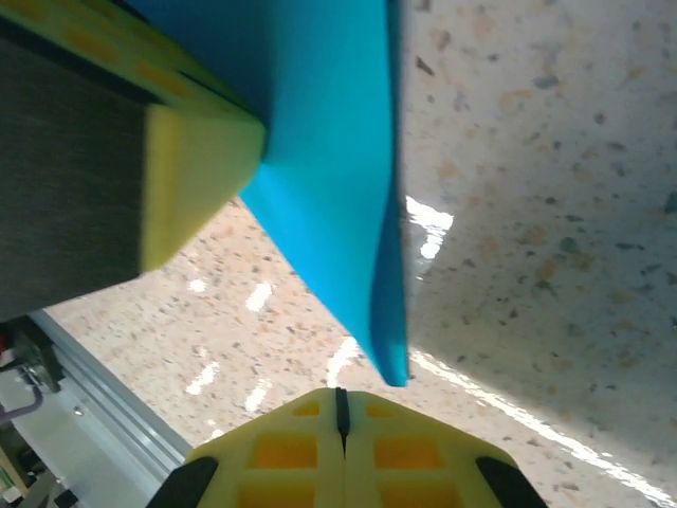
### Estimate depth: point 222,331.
159 mm.

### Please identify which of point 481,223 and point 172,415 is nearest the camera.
Point 481,223.

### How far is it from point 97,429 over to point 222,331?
295 mm.

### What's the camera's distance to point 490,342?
91 mm.

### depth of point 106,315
231 mm.

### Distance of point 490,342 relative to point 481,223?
28 mm.

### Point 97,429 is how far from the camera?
365 mm.

